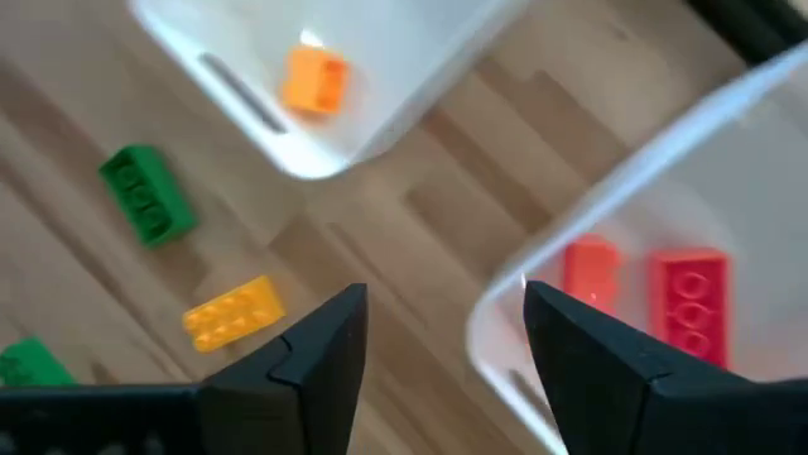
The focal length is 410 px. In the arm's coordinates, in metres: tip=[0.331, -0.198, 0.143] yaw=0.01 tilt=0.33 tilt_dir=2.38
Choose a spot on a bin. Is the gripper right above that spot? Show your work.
Bin: at (631, 228)
Where the gripper would land: (488, 228)
Error right in the image ≈ 0.080 m
Error up in the image ≈ 0.003 m
Image right, in the arm's axes = (cos(yaw), sin(yaw)) = (cos(0.01), sin(0.01)) = (1.000, 0.010)
Image up, in the arm's axes = (-sin(yaw), cos(yaw)) = (-0.010, 1.000)
Move = error right × image right + error up × image up = 0.080 × (1.000, 0.010) + 0.003 × (-0.010, 1.000) = (0.080, 0.004) m
New position = tip + move = (0.331, -0.198) + (0.080, 0.004) = (0.411, -0.194) m
Distance to move = √(0.080² + 0.004²) = 0.080 m
Lined up (within 0.02 m)? 0.080 ≥ 0.02, so no
